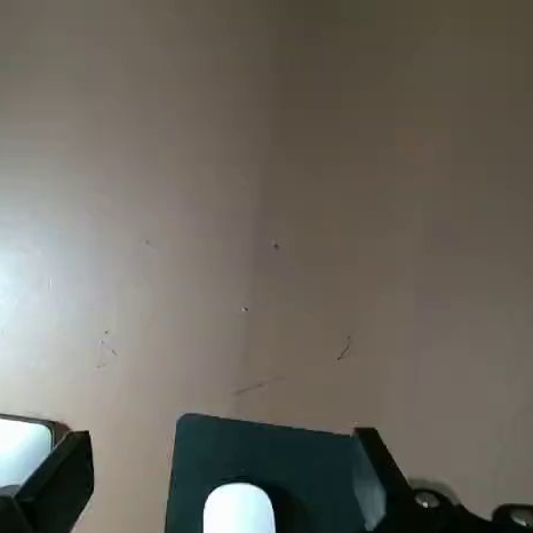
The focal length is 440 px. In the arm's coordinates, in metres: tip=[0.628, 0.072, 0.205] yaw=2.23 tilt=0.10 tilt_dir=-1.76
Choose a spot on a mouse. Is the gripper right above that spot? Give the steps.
Mouse: pixel (241, 508)
Going straight down, the gripper lands at: (258, 334)
Gap right in the image ≈ -0.014 m
Gap up in the image ≈ -0.131 m
Image right, in the arm's axes = (cos(yaw), sin(yaw)) = (cos(2.23), sin(2.23)) = (-0.612, 0.790)
Image up, in the arm's axes = (-sin(yaw), cos(yaw)) = (-0.790, -0.612)
Move = gap right × image right + gap up × image up = -0.014 × (-0.612, 0.790) + (-0.131) × (-0.790, -0.612) = (0.112, 0.069) m
Goal = tip + move = (0.628, 0.072) + (0.112, 0.069) = (0.740, 0.141) m
Length of the move = √(0.112² + 0.069²) = 0.132 m
Lined up (within 0.02 m)? 0.132 ≥ 0.02, so no
